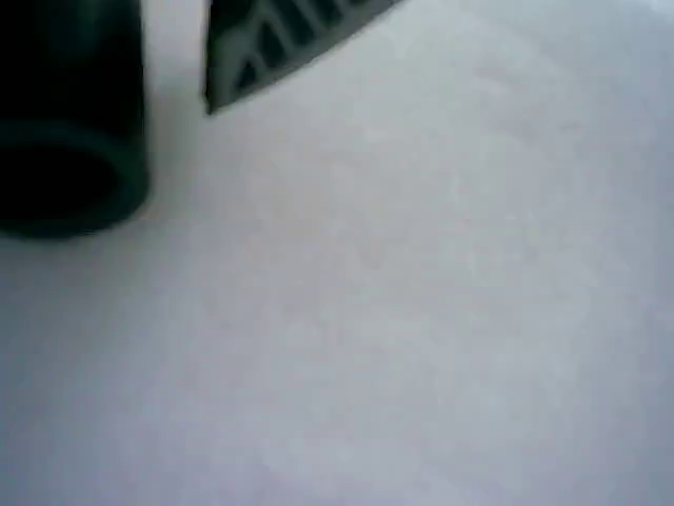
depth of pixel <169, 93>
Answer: Its depth is about 12.4 cm.
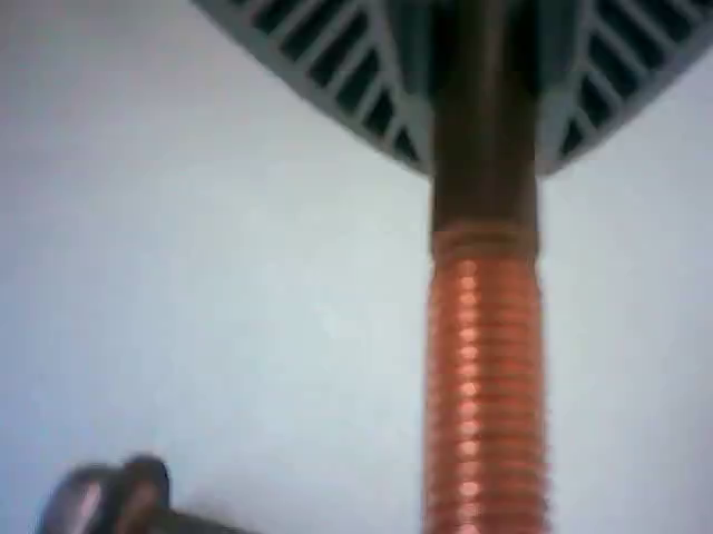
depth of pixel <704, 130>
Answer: Its depth is about 17.4 cm.
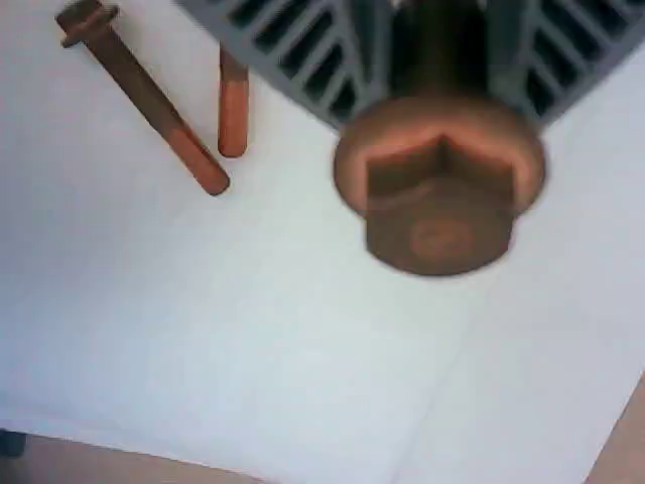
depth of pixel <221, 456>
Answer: Its depth is about 27.1 cm.
